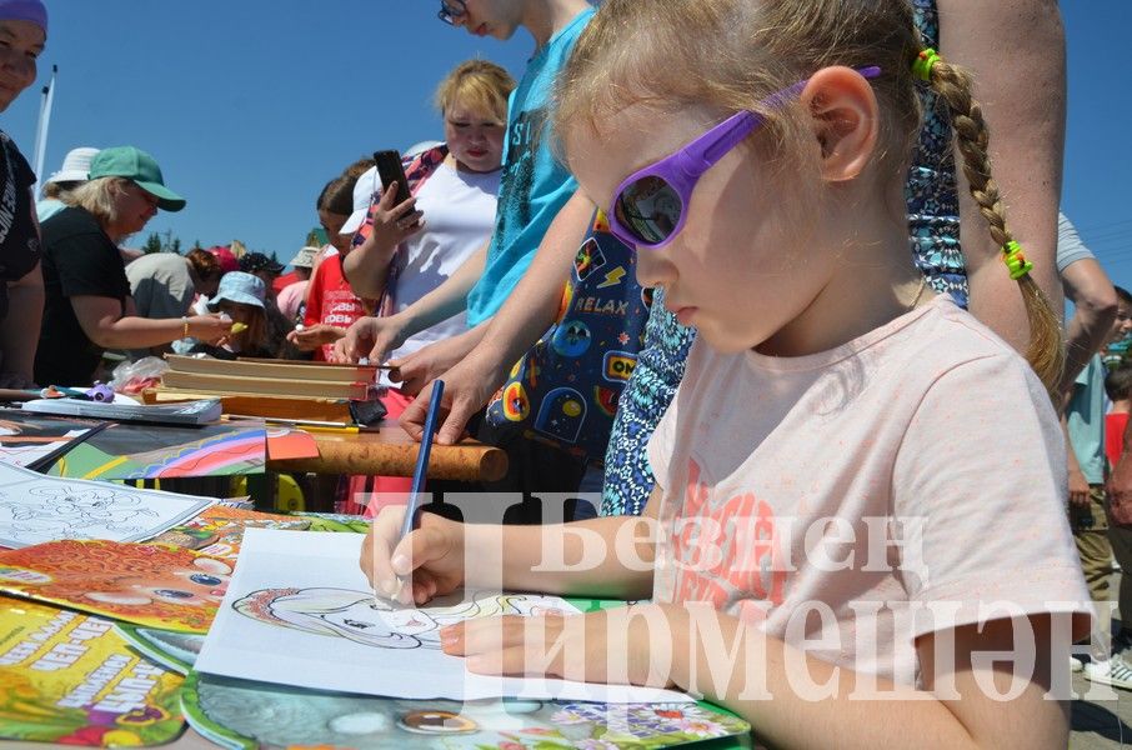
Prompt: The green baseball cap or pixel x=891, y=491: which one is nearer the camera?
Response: pixel x=891, y=491

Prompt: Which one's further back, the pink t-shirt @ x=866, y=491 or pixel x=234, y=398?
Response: pixel x=234, y=398

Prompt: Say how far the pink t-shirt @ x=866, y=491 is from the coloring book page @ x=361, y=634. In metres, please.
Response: about 0.33 m

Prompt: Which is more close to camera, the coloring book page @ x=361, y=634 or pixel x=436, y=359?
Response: the coloring book page @ x=361, y=634

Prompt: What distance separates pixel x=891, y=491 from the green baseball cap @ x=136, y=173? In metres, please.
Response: about 2.48 m

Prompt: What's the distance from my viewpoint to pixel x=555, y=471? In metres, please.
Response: about 1.62 m

